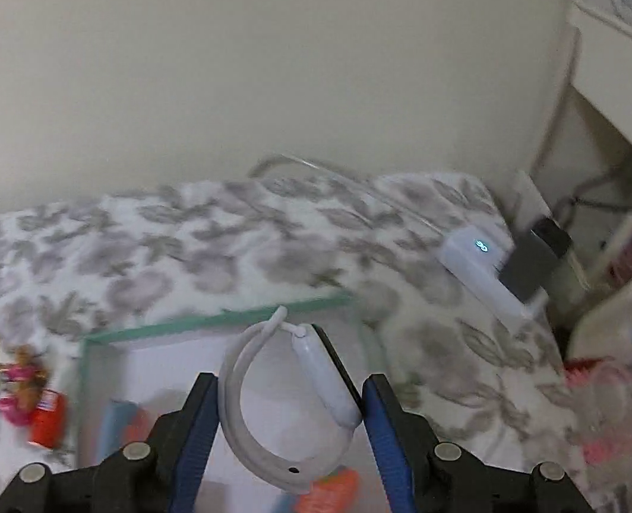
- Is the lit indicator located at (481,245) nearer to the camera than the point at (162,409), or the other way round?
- the point at (162,409)
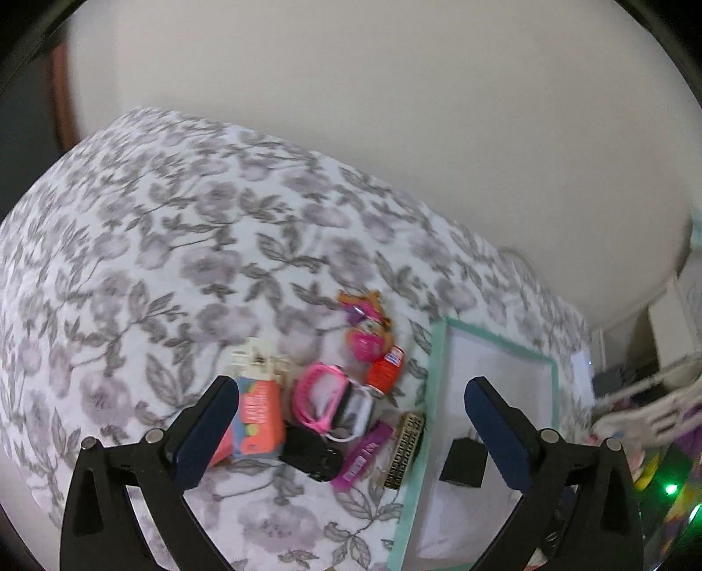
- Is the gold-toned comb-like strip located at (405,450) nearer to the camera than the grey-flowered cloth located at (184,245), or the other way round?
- the gold-toned comb-like strip
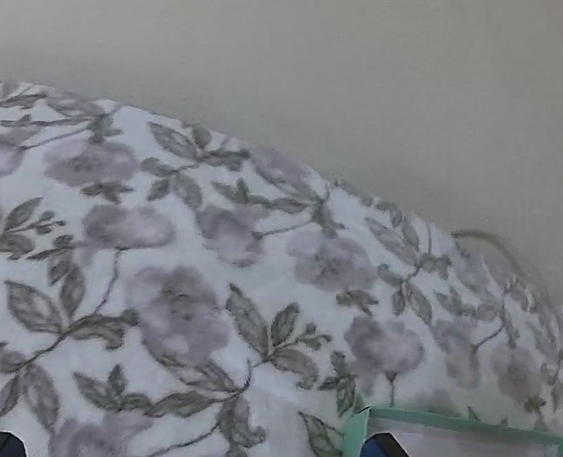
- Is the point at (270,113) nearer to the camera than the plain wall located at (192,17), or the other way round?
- the plain wall located at (192,17)
